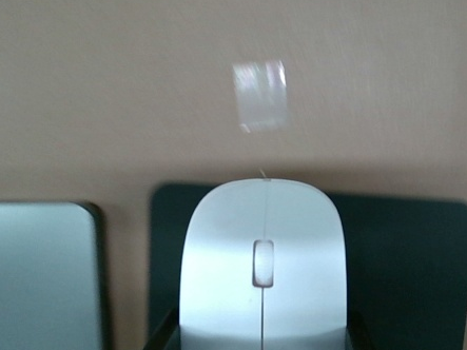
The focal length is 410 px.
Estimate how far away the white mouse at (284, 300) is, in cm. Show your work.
True size ≈ 5.6 cm
Edges: (179, 302), (346, 300)
Apparent size = √((346 − 179)² + (302 − 300)²) = 167 px
Depth = focal length × true size ÷ apparent size = 410 × 5.6 ÷ 167 = 13.7 cm
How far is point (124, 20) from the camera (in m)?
0.195
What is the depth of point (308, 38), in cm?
19.4
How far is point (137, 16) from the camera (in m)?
0.195
